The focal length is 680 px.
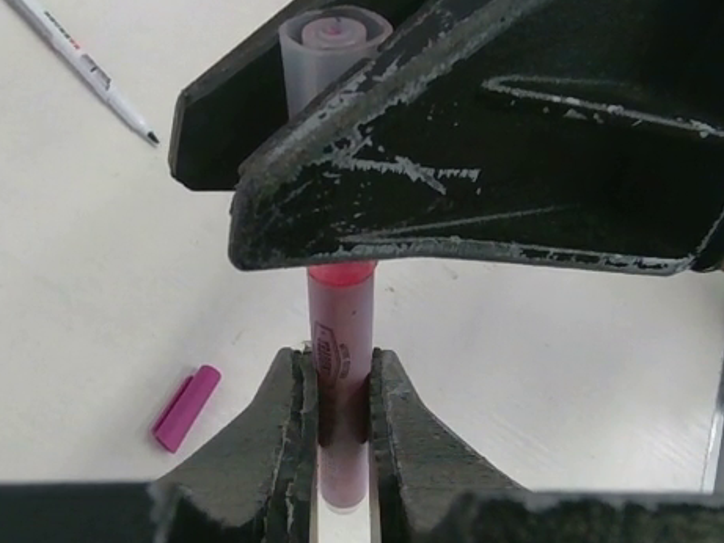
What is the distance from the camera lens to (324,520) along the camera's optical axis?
12.08 inches

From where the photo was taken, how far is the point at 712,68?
10.4 cm

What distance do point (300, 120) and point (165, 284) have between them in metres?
0.265

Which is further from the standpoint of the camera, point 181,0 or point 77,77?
point 181,0

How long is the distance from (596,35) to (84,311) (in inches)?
10.86

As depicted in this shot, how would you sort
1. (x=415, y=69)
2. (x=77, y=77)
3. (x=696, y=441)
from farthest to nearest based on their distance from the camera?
(x=696, y=441) > (x=77, y=77) > (x=415, y=69)

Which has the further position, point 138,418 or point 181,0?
point 181,0

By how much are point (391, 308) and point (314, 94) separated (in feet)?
0.951

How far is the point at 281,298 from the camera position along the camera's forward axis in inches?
13.80

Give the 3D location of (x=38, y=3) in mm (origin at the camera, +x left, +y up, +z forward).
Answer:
(178, 147, 373)

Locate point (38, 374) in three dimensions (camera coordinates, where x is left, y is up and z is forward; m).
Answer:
(0.140, -0.044, 0.292)

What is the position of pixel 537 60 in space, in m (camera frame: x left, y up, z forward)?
(-0.023, 0.028, 0.090)

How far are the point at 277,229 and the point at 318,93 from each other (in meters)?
0.018

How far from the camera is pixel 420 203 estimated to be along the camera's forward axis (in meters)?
0.095

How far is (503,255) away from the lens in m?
0.107

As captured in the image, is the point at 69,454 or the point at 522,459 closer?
the point at 69,454

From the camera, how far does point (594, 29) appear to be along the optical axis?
9.1 cm

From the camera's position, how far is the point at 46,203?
0.329 metres

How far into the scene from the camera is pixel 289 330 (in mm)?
344

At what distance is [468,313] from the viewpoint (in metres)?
0.389

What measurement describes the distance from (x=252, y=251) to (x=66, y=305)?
25.6 cm

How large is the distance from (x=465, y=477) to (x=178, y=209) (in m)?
0.297

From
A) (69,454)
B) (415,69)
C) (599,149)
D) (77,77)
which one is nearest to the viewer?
(415,69)
